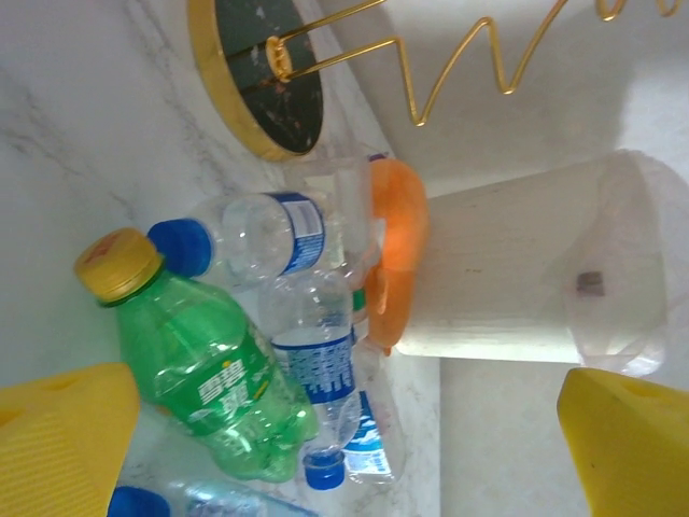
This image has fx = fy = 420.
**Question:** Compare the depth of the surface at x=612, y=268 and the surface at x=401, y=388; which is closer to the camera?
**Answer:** For the surface at x=612, y=268 versus the surface at x=401, y=388, closer to the camera is the surface at x=612, y=268.

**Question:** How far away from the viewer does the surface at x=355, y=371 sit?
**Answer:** The picture puts the surface at x=355, y=371 at a depth of 33.4 centimetres.

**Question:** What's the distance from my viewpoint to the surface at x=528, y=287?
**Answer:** The range from the camera to the surface at x=528, y=287 is 45.0 centimetres.

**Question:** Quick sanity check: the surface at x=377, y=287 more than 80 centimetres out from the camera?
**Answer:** No.

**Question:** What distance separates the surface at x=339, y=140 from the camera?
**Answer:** Measured from the camera, the surface at x=339, y=140 is 47.8 centimetres away.

